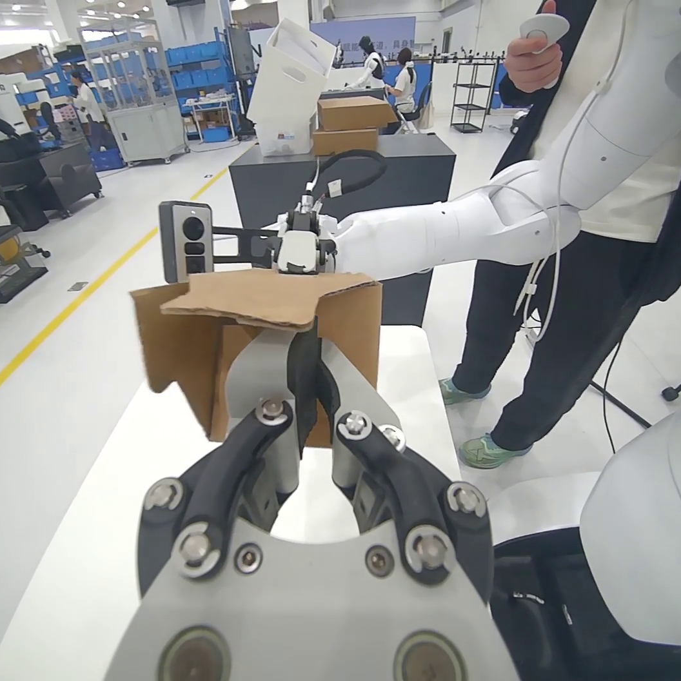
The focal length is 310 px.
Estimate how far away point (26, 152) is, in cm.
313.8
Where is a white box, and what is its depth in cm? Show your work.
Position in the image: (296, 60)
Endpoints: (259, 68), (325, 85)
Apparent span = √((325 - 259)² + (85 - 68)²) = 68 px
Actual span ≈ 20.6 cm
Depth = focal length × actual span / apparent span = 310 × 20.6 / 68 = 93.9 cm
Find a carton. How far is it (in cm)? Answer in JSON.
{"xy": [193, 327], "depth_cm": 12.7}
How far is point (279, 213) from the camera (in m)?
1.11
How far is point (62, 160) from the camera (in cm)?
335.7
